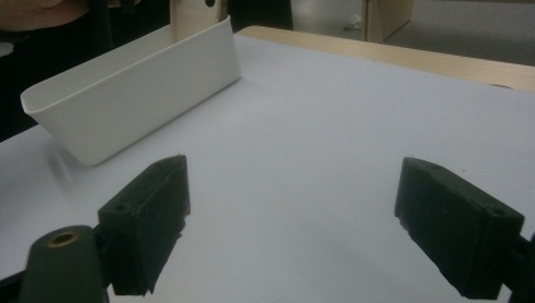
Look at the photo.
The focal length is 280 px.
How long do you think the white tray is in inches?
10.2 inches
depth of the white tray
(in inches)
12.7 inches
